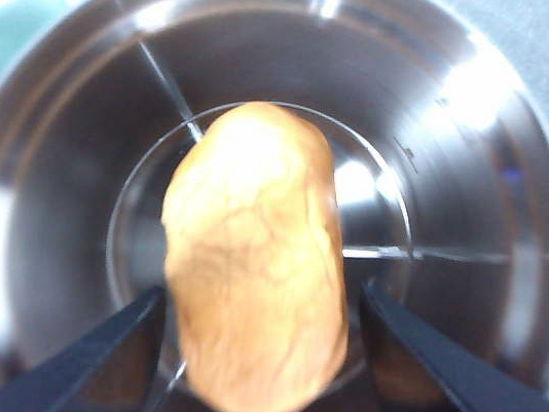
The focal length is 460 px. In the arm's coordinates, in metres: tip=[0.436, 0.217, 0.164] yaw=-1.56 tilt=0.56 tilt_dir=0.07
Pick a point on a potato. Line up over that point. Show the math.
Potato: at (254, 268)
Going straight down, the gripper lands at: (264, 300)
Gap right in the image ≈ -0.002 m
Gap up in the image ≈ 0.009 m
Image right, in the arm's axes = (cos(yaw), sin(yaw)) = (cos(-1.56), sin(-1.56)) = (0.011, -1.000)
Image up, in the arm's axes = (-sin(yaw), cos(yaw)) = (1.000, 0.011)
Move = gap right * image right + gap up * image up = -0.002 * (0.011, -1.000) + 0.009 * (1.000, 0.011) = (0.009, 0.002) m
Target = tip + move = (0.436, 0.217) + (0.009, 0.002) = (0.445, 0.219) m
Length of the move = sqrt(0.009^2 + 0.002^2) = 0.009 m
Already lined up (within 0.02 m)? 0.009 < 0.02, so yes
